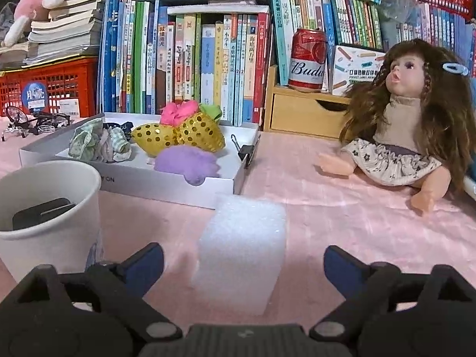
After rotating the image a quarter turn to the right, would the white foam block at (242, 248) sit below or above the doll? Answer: Above
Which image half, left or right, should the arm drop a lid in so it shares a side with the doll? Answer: Right
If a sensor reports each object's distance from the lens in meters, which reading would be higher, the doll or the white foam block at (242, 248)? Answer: The doll
